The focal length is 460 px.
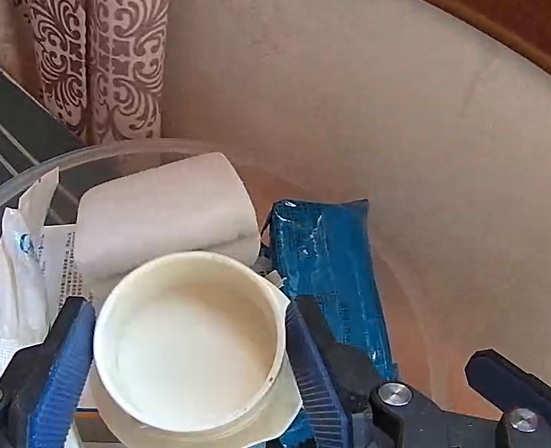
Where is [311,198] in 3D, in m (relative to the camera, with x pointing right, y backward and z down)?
(0.019, -0.235, -0.013)

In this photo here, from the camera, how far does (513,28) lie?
13.2 centimetres

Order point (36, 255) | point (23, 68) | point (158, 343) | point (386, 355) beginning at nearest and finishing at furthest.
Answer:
point (158, 343), point (36, 255), point (386, 355), point (23, 68)

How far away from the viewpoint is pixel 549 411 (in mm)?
140

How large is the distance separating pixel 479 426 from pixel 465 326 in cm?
16.1

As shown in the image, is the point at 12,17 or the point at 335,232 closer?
the point at 335,232

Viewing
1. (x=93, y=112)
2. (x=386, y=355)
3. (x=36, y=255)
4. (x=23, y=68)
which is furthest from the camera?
(x=23, y=68)

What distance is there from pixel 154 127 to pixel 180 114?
0.023 metres

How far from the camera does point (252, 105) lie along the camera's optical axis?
0.237m

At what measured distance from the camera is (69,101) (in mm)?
250

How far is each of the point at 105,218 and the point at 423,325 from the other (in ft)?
0.486

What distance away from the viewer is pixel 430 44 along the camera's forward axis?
0.164 m

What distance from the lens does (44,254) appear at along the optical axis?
17.1cm

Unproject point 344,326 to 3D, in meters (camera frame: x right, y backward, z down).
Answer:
(0.027, -0.172, 0.039)

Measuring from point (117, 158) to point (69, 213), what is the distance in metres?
0.037

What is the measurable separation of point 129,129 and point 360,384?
202mm

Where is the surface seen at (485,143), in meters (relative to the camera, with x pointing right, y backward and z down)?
(0.088, -0.173, -0.031)

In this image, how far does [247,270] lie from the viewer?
0.119 metres

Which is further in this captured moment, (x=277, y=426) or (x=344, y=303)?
(x=344, y=303)

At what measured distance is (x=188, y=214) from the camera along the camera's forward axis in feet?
0.506

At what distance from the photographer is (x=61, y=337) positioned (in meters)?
0.092

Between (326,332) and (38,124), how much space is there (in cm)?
23.6

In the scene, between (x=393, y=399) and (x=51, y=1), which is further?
(x=51, y=1)
